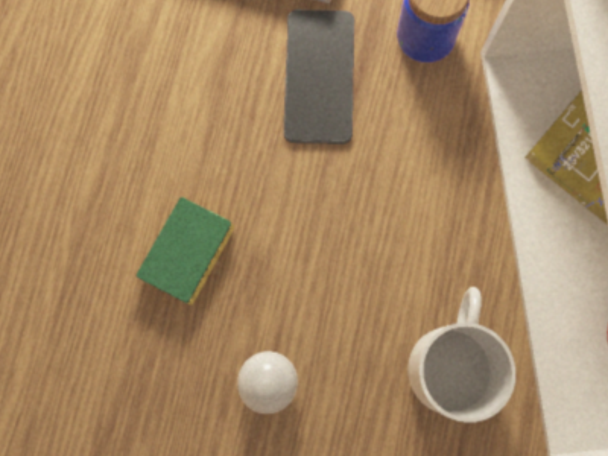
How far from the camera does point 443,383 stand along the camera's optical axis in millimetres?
734

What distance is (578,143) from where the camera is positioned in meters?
0.74

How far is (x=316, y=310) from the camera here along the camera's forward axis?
0.75m

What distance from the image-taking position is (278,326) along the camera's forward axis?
2.470 feet

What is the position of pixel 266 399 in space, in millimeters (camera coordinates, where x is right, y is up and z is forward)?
(-34, -155, 689)

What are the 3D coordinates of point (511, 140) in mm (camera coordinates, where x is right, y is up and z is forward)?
(218, 92, 769)

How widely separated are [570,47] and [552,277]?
0.25 meters

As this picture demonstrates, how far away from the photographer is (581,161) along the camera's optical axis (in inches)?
29.07

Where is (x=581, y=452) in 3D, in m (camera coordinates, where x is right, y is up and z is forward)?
(0.265, -0.213, 0.711)

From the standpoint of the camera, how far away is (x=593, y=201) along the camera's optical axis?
731 millimetres

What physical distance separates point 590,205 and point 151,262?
1.454ft

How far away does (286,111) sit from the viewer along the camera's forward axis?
2.571 ft

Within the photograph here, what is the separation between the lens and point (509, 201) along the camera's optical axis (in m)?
0.76

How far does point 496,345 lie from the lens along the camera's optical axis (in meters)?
0.67
